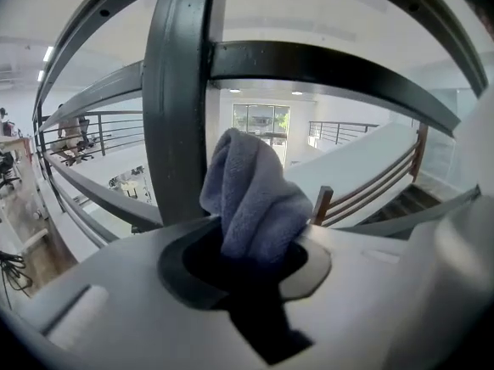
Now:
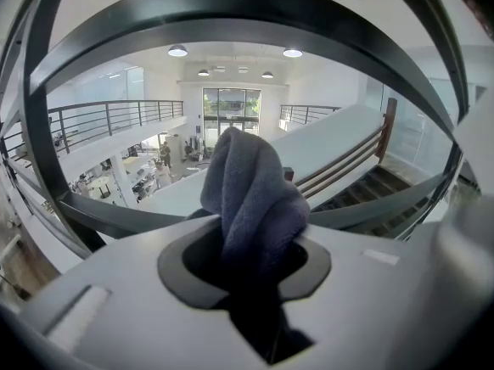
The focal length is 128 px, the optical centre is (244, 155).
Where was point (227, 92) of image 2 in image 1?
[256, 108]
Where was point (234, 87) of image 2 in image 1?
[263, 104]
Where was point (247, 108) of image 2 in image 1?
[275, 124]
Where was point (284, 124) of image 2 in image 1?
[314, 141]
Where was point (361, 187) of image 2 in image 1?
[395, 207]
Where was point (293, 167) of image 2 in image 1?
[332, 186]
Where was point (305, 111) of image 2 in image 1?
[336, 128]
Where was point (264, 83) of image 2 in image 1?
[293, 99]
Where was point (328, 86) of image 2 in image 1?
[360, 103]
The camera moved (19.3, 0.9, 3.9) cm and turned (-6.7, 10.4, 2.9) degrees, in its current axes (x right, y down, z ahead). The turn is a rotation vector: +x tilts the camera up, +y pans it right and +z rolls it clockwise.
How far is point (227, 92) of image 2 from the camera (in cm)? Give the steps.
Match in image 1: (256, 108)
Lens distortion: small
With the camera's turn undone = (256, 108) rotated by (6.7, -10.4, -2.9) degrees = (230, 90)
Disparity in x = 230 - 227 = 3 px, too small to triangulate
Depth ≈ 595.7 cm
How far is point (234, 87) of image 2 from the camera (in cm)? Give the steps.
Match in image 1: (263, 104)
Lens distortion: small
With the camera's turn undone = (263, 104) rotated by (6.7, -10.4, -2.9) degrees = (237, 86)
Disparity in x = 237 - 234 = 3 px, too small to triangulate
Depth ≈ 586.7 cm
